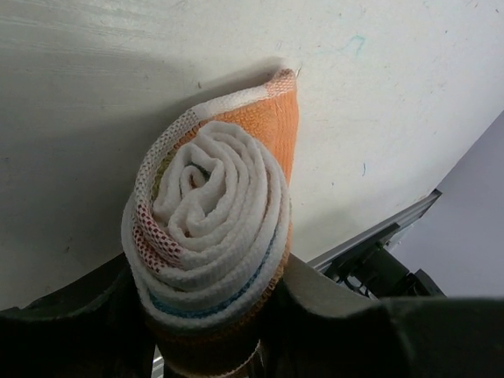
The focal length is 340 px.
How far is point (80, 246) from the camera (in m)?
0.126
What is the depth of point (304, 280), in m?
0.085
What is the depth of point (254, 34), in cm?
11.3
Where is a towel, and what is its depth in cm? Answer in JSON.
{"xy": [207, 235], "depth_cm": 8.2}
